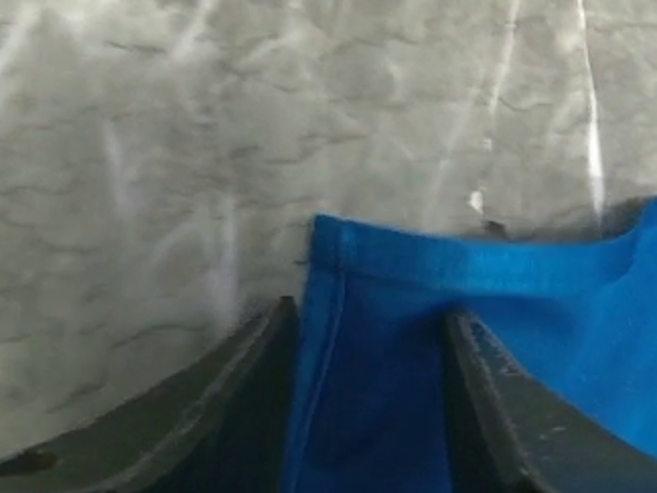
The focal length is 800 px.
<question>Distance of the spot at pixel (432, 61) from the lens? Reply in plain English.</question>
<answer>The depth is 171 millimetres.</answer>
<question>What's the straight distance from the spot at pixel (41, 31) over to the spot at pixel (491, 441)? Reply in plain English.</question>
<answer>That's roughly 100 millimetres.</answer>
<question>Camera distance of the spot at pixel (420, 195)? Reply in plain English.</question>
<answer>It's 170 millimetres away.</answer>
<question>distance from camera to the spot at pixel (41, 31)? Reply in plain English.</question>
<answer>Close to 135 millimetres.</answer>
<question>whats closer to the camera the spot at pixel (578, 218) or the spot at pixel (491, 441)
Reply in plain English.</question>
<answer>The spot at pixel (491, 441), it seems.</answer>
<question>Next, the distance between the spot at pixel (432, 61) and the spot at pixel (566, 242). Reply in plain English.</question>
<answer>I get 56 millimetres.</answer>
